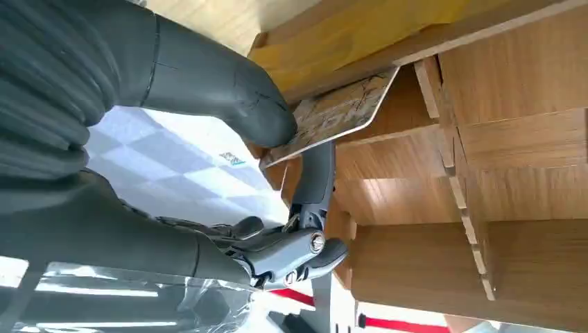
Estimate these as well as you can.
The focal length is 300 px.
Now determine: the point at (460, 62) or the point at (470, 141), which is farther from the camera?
The point at (470, 141)
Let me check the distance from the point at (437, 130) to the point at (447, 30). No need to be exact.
0.04 m
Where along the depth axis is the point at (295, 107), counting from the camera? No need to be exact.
0.15 m
